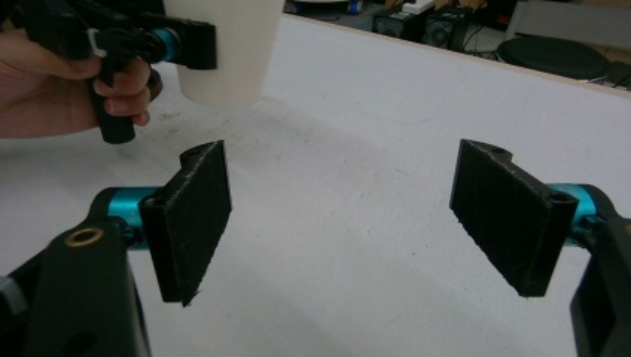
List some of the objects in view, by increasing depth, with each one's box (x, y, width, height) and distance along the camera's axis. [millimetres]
1. black round stool: [497, 36, 113, 46]; 979 mm
2. black electronic box: [372, 7, 55, 36]; 1580 mm
3. black electronic box: [421, 6, 52, 46]; 1675 mm

